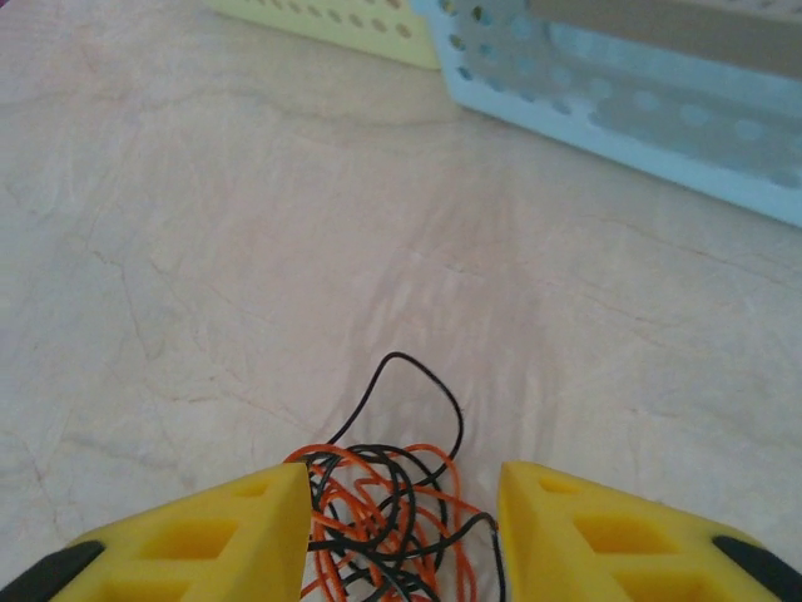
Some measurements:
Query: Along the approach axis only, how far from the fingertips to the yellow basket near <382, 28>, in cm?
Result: Approximately 19.5 cm.
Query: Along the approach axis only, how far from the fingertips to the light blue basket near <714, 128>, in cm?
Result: Approximately 8.4 cm.
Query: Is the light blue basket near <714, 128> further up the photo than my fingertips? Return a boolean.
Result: True.
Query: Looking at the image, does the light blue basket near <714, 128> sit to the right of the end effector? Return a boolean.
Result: true
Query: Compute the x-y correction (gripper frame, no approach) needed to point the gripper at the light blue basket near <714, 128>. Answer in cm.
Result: 9.2 cm right; 5.5 cm up.
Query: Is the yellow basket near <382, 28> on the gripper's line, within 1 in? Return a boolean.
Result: false
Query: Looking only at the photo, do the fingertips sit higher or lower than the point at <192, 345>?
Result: Lower.
